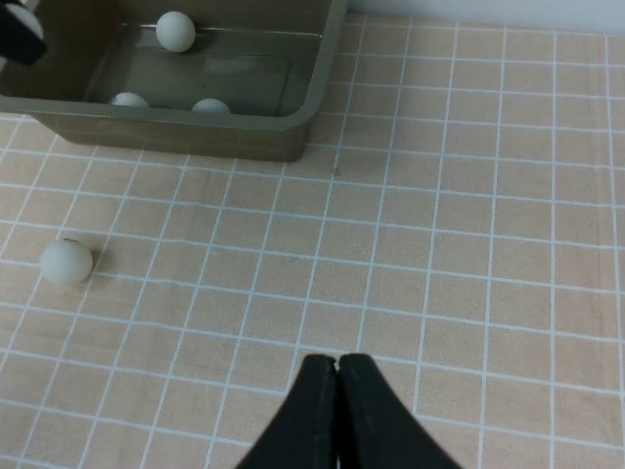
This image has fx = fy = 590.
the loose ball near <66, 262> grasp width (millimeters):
42
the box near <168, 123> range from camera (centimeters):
48
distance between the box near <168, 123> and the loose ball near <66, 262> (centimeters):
14
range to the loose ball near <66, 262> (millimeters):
494
